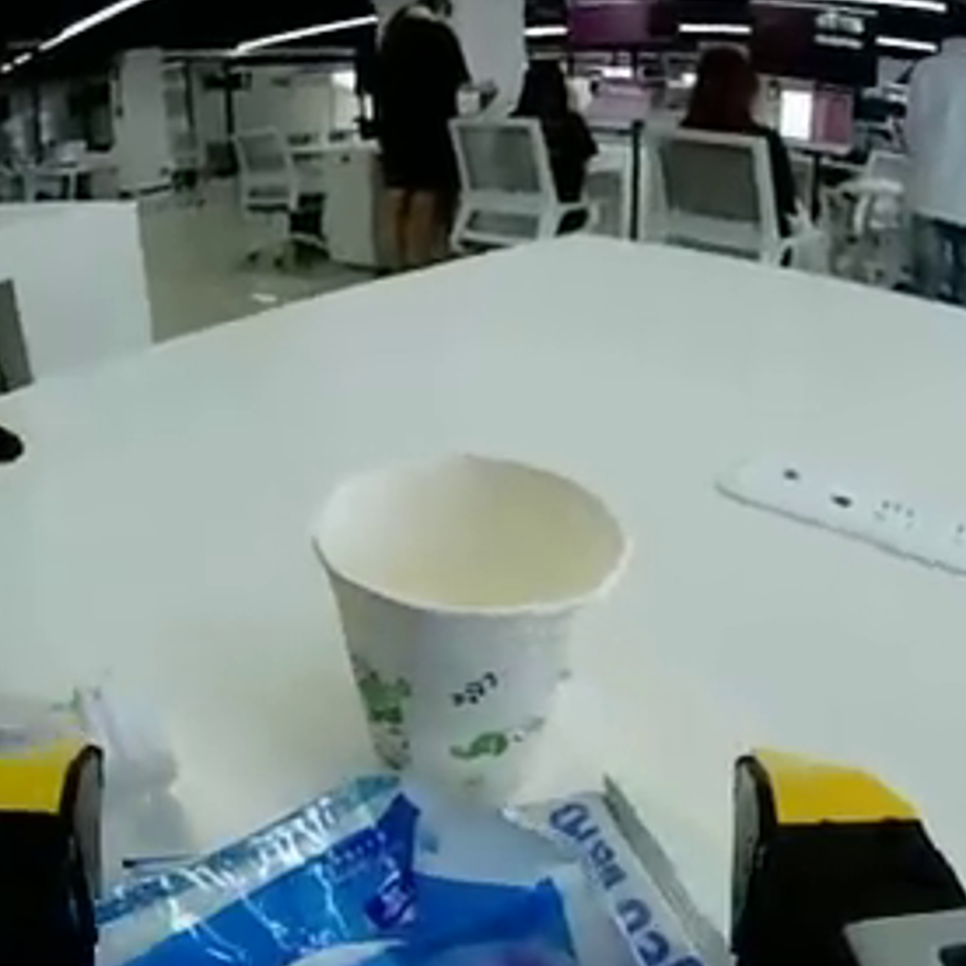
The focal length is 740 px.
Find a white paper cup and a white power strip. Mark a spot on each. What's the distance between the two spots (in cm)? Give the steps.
White paper cup: pixel (463, 561), depth ≈ 19.6 cm
White power strip: pixel (901, 526), depth ≈ 29.3 cm
Difference in the image plane ≈ 22.0 cm
Depth difference = 29.3 - 19.6 = 9.7 cm
Total distance = √(difference in the image plane² + depth difference²) = √(22.0² + 9.7²) = 24.0 cm
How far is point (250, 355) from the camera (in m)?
0.55
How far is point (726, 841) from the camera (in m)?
0.16
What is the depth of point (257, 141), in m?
4.66
